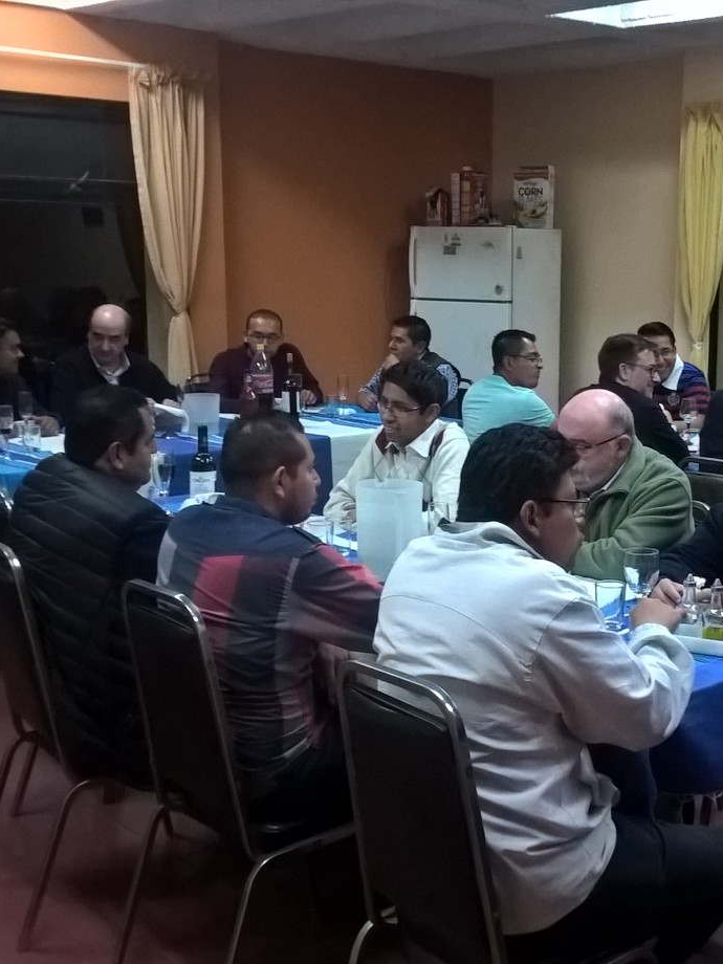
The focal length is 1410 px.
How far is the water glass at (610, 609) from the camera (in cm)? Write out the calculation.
Edges: (609, 580), (617, 632)
Actual size ≈ 11.2 cm
Apparent size = √((617 - 609)² + (632 - 580)²) = 53 px
Depth = focal length · actual size / apparent size = 1410 · 11.2 / 53 = 298.0 cm
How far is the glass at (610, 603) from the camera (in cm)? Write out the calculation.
Edges: (606, 580), (621, 631)
Actual size ≈ 11.5 cm
Apparent size = √((621 - 606)² + (631 - 580)²) = 53 px
Depth = focal length · actual size / apparent size = 1410 · 11.5 / 53 = 305.9 cm
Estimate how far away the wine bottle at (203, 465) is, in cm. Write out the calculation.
Edges: (203, 425), (203, 494)
Actual size ≈ 20.1 cm
Apparent size = 494 - 425 = 69 px
Depth = focal length · actual size / apparent size = 1410 · 20.1 / 69 = 410.7 cm
